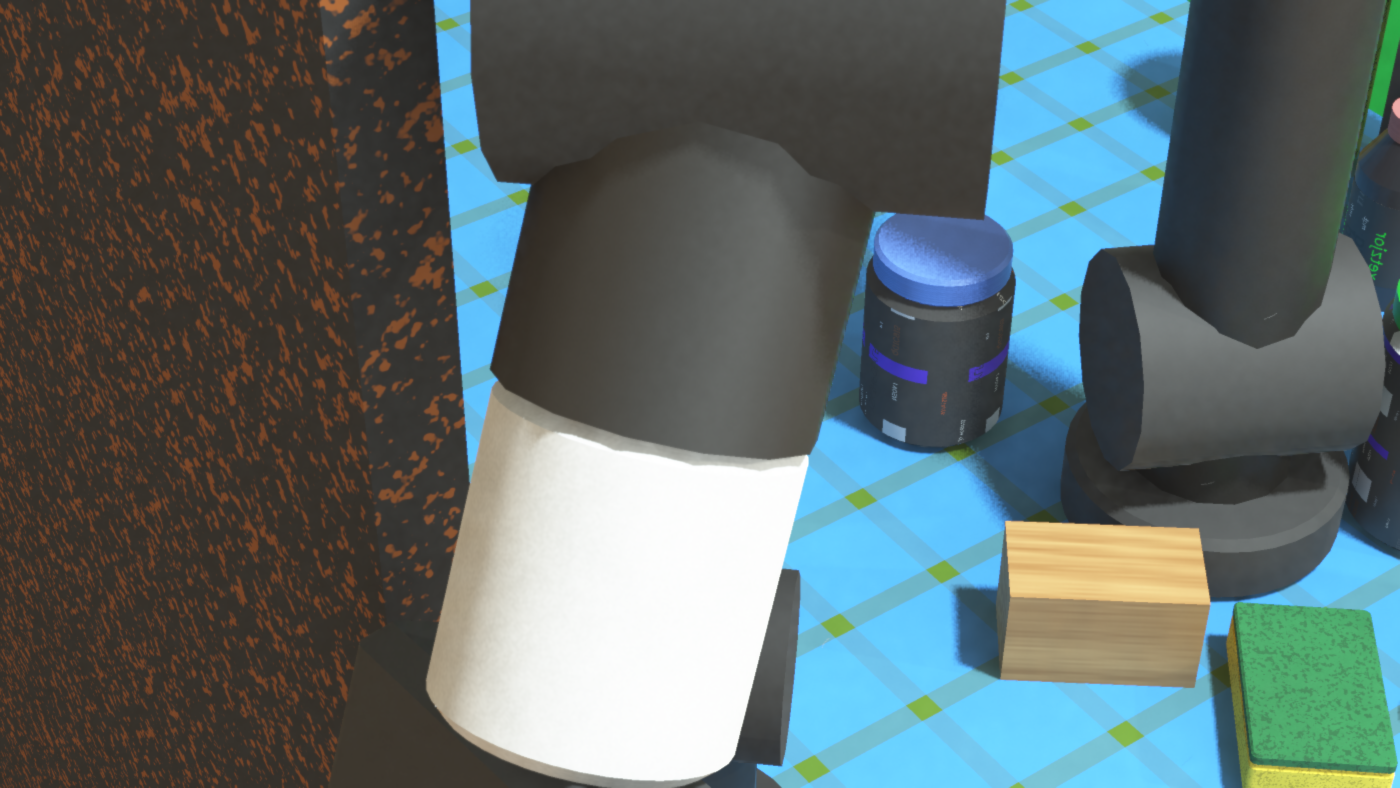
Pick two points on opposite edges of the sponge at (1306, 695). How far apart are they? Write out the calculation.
Actual size ≈ 6.2 cm
Endpoints: (1233, 704), (1383, 687)
Size in the image = sqrt((1383 - 1233)^2 + (704 - 687)^2) = 151 px
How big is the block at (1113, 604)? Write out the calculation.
Actual size ≈ 8.8 cm
Endpoints: (996, 600), (1209, 608)
Size in the image = sqrt((1209 - 996)^2 + (608 - 600)^2) = 213 px
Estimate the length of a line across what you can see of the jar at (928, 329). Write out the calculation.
Actual size ≈ 6.8 cm
Endpoints: (863, 325), (1009, 334)
Size in the image = sqrt((1009 - 863)^2 + (334 - 325)^2) = 146 px
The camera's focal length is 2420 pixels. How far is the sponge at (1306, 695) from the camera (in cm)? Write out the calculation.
Depth = focal length * actual size / size in the image = 2420 * 6.2 / 151 = 99.4 cm
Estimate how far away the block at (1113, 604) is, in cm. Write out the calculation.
Depth = focal length * actual size / size in the image = 2420 * 8.8 / 213 = 100.0 cm
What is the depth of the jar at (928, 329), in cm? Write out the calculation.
Depth = focal length * actual size / size in the image = 2420 * 6.8 / 146 = 112.7 cm
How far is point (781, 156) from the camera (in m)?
0.354
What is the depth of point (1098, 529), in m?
1.035
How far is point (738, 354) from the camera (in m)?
0.360
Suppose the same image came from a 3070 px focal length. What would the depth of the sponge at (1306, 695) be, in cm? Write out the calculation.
Depth = focal length * actual size / size in the image = 3070 * 6.2 / 151 = 126.1 cm
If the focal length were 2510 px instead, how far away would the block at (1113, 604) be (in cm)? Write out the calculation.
Depth = focal length * actual size / size in the image = 2510 * 8.8 / 213 = 103.7 cm
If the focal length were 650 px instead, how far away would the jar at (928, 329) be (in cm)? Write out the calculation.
Depth = focal length * actual size / size in the image = 650 * 6.8 / 146 = 30.3 cm
